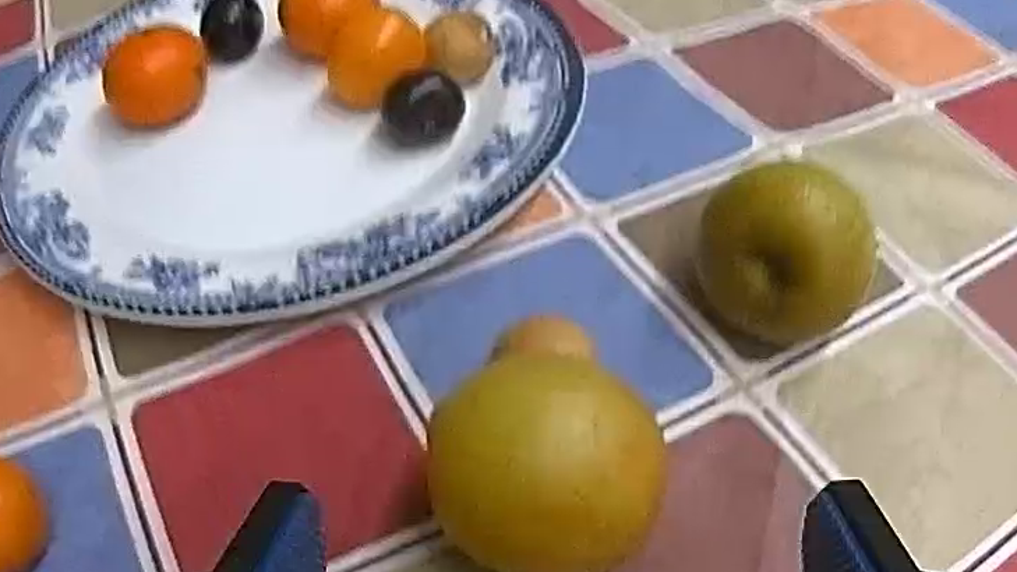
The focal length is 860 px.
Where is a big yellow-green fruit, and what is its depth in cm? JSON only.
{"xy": [547, 461], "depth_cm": 15.9}
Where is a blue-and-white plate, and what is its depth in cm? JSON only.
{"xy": [275, 202], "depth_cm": 26.4}
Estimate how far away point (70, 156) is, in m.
0.273
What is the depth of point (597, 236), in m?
0.262
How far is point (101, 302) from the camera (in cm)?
21.9
